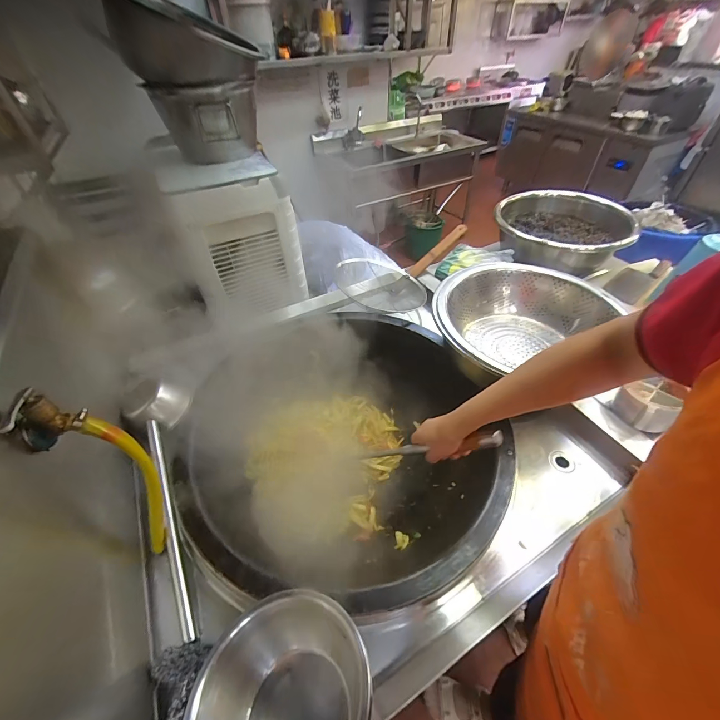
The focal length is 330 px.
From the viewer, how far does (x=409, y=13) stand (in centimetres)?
196.0

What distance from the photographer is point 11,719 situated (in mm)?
527

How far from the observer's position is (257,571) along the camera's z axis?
0.562 m

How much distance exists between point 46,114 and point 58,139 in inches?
3.81

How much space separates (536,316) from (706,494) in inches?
32.67

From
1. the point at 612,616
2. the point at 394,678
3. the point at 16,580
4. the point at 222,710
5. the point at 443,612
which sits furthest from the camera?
the point at 16,580

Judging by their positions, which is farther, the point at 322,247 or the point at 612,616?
the point at 322,247

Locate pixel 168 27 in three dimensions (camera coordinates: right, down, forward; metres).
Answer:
(-0.463, -0.802, 0.800)

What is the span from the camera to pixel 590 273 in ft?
3.814

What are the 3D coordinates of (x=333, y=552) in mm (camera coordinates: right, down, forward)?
(-56, 400, 685)

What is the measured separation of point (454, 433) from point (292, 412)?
20.46 inches

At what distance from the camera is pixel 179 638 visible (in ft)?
1.765

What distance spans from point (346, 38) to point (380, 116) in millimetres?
794

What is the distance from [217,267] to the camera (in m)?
1.088

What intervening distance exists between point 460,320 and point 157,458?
31.94 inches

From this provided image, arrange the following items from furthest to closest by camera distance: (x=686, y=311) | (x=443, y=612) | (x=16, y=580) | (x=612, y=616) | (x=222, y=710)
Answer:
(x=16, y=580)
(x=443, y=612)
(x=222, y=710)
(x=686, y=311)
(x=612, y=616)

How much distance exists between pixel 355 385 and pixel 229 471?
355 millimetres

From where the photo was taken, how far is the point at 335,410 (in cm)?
102.0

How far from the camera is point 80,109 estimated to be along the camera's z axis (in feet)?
3.779

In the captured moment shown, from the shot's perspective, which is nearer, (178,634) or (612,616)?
(612,616)

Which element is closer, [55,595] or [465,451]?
[465,451]

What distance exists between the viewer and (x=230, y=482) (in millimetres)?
704

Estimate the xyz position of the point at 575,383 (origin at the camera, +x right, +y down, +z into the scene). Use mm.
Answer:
(288, 32, 444)
